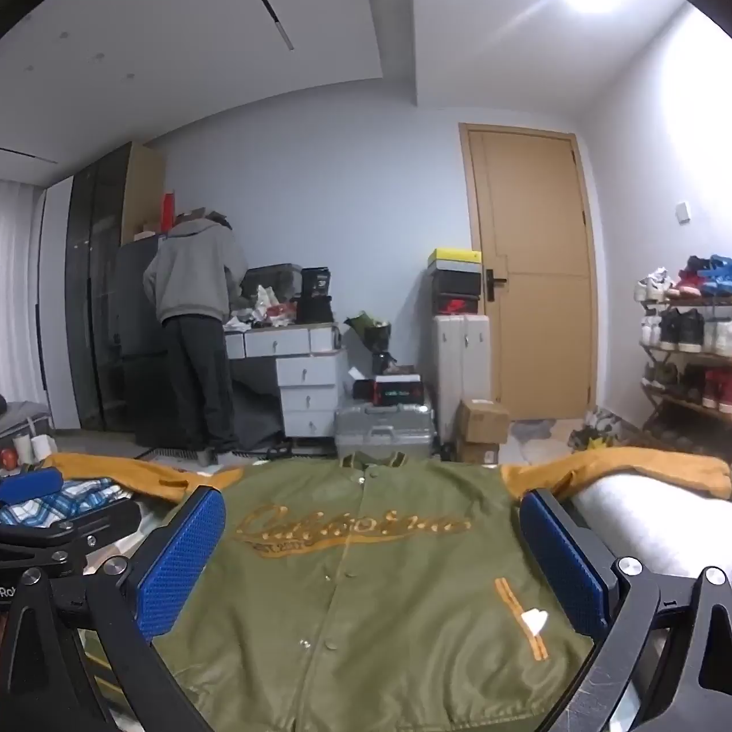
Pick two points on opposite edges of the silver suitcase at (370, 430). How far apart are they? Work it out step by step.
Actual size ≈ 45.0 cm
Endpoints: (335, 430), (434, 432)
Size in the image = √((434 - 335)² + (432 - 430)²) = 99 px
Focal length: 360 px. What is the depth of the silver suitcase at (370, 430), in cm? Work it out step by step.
Depth = focal length · actual size / size in the image = 360 · 45.0 / 99 = 163.6 cm
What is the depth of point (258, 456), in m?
1.854
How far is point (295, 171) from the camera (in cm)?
193.9
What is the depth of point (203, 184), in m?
1.975
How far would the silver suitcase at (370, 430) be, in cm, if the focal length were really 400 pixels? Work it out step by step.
Depth = focal length · actual size / size in the image = 400 · 45.0 / 99 = 181.8 cm
